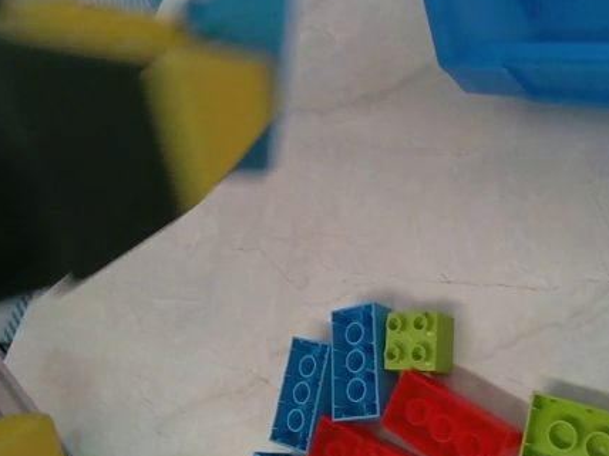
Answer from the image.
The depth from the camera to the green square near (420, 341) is 294mm.
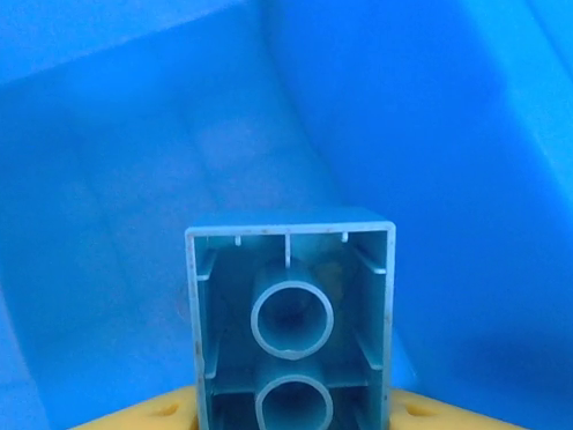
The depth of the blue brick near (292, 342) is 79mm.
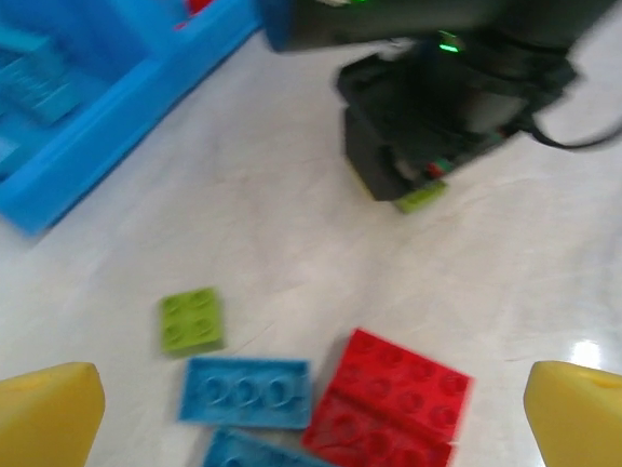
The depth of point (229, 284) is 262mm.
